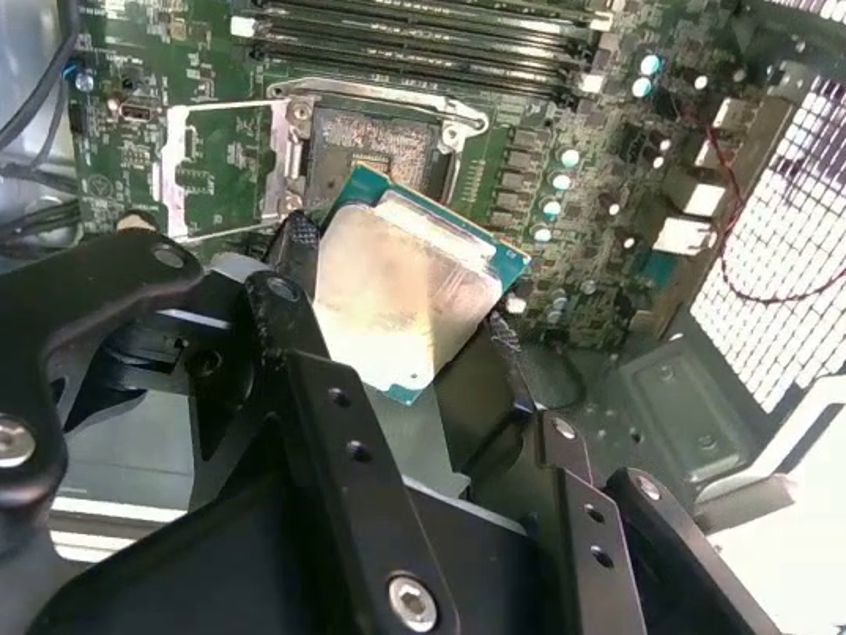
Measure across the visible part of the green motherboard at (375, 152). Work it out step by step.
Actual size: about 29.2 cm
Endpoints: (76, 152), (693, 152)
Size in the image = 693 - 76 = 617 px
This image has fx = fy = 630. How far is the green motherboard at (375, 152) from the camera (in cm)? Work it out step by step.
Depth = focal length * actual size / size in the image = 630 * 29.2 / 617 = 29.8 cm
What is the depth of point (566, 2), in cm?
25.8
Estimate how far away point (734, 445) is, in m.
0.245
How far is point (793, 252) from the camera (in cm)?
24.1
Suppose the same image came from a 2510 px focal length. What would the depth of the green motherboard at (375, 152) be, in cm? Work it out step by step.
Depth = focal length * actual size / size in the image = 2510 * 29.2 / 617 = 118.8 cm
